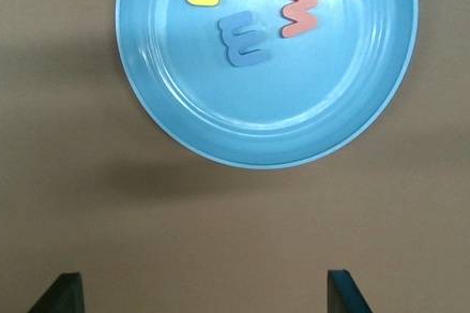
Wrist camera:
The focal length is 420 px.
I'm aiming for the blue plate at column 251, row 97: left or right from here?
Right for the blue plate.
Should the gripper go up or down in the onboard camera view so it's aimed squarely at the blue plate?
Move the hand up.
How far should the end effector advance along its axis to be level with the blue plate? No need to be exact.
Around 14 centimetres forward.
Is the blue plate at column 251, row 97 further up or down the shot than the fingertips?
In the shot, the blue plate at column 251, row 97 appears further up.
